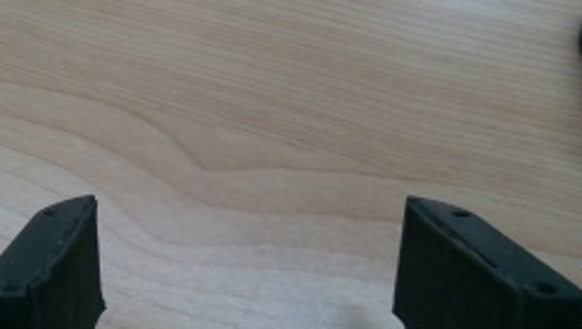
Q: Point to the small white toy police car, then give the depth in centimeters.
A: The camera can't see the small white toy police car from here.
Q: how far away is the point at (84,247) from the point at (322,325)
I need it in centimeters.
A: Estimated: 6.4 centimeters.
Q: Identify whichever of the point at (439,3) and the point at (354,208) lies farther from the camera.
A: The farther one is the point at (439,3).
